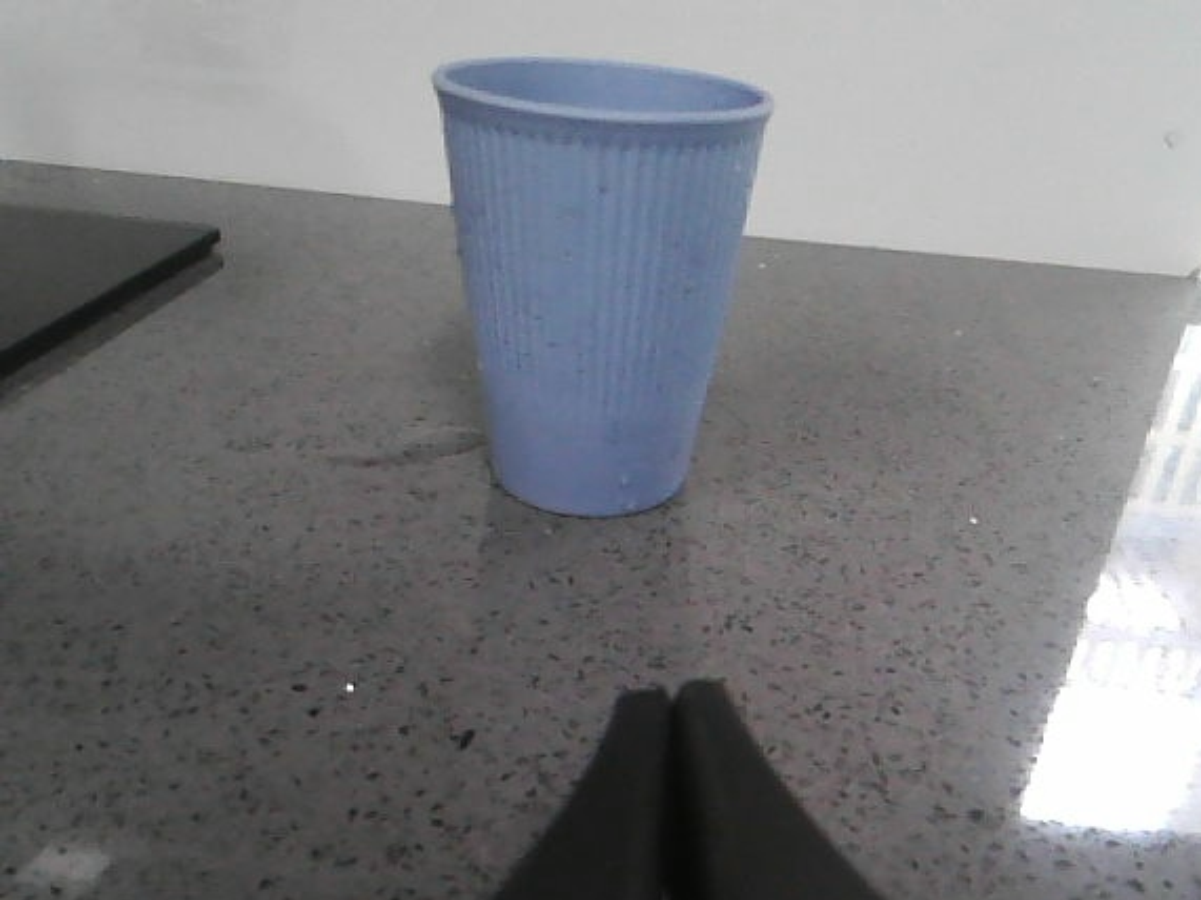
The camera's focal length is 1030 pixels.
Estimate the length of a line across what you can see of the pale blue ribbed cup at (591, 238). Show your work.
Actual size ≈ 12.6 cm
Edge pixels: (570, 514), (605, 61)
Apparent size = √((605 - 570)² + (514 - 61)²) = 454 px
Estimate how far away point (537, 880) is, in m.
0.071
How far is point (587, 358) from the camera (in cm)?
25.1
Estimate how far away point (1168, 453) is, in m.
0.353
